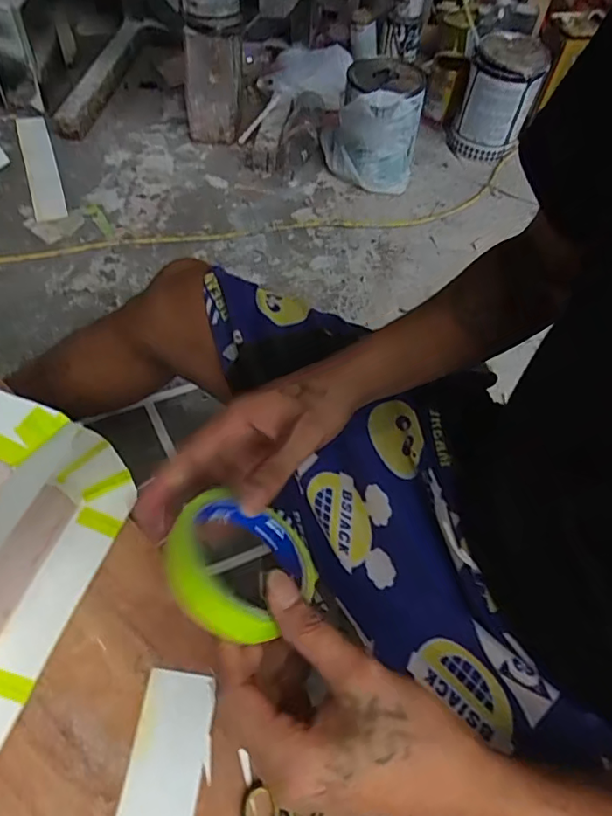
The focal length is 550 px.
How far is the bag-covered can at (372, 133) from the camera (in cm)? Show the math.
Endpoints: (385, 56), (361, 189)
Physical size ≈ 29.1 cm
Size in pixels = √((385 − 361)² + (189 − 56)²) = 135 px
Distance from the camera = focal length × physical size / size in pixels = 550 × 29.1 / 135 = 118.6 cm
